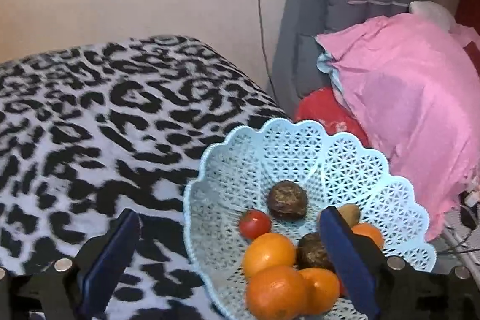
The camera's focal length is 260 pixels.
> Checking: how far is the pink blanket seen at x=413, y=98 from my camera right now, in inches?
29.7 in
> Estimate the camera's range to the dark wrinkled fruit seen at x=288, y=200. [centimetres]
21.7 cm
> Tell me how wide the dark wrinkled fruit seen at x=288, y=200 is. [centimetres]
3.8 cm
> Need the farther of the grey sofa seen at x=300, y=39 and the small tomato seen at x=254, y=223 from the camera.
the grey sofa
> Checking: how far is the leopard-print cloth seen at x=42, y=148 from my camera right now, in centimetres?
23.0 cm
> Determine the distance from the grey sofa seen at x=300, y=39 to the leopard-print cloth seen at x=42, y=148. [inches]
49.4 in
